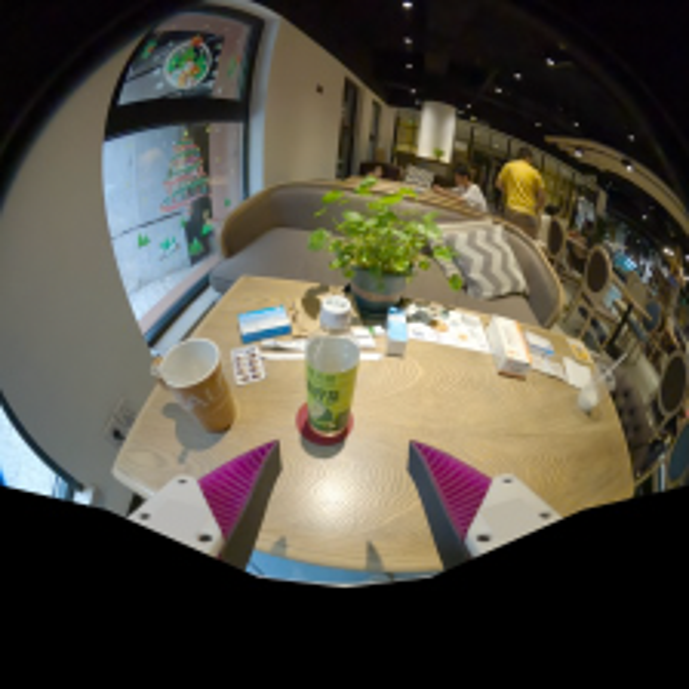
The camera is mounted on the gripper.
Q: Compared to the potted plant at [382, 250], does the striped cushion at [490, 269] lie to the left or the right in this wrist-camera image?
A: Right
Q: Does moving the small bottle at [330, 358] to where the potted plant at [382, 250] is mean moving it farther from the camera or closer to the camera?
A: Farther
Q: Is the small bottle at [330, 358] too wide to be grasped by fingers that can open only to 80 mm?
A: Nope
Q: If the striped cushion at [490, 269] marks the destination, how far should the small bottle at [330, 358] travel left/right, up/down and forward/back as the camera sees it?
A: 753 mm right; 393 mm up; 924 mm forward
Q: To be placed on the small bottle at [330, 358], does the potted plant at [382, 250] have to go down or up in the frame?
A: Down
